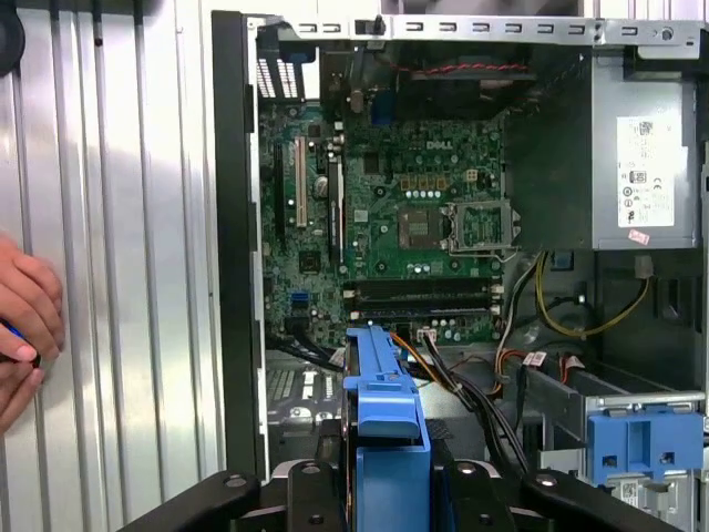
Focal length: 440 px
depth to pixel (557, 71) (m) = 0.34
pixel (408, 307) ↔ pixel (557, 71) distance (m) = 0.24
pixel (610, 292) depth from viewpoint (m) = 0.44
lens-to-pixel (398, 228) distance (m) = 0.44
